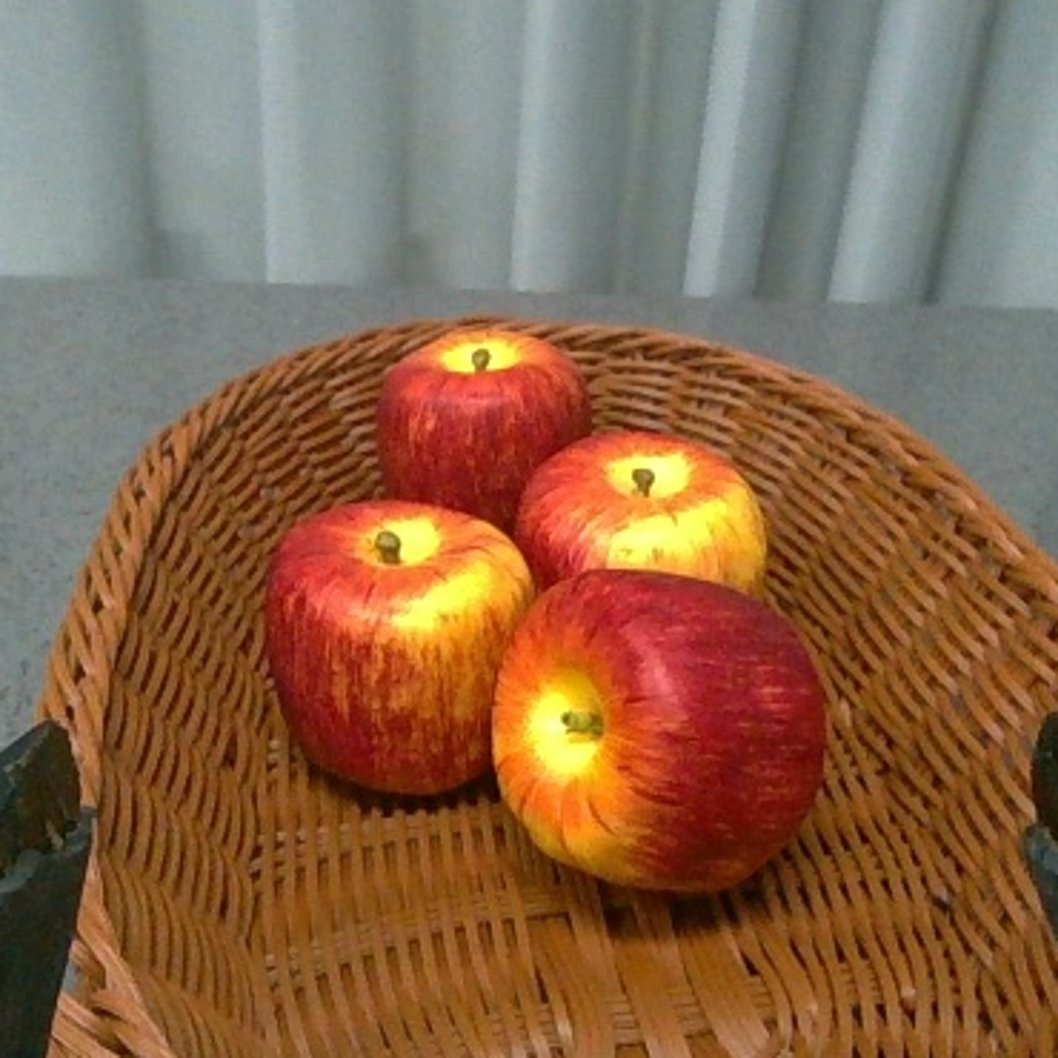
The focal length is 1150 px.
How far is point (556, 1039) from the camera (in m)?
0.232
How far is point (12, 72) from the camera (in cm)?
60.5
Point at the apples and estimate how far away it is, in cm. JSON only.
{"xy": [661, 719], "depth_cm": 22.0}
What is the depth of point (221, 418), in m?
0.356
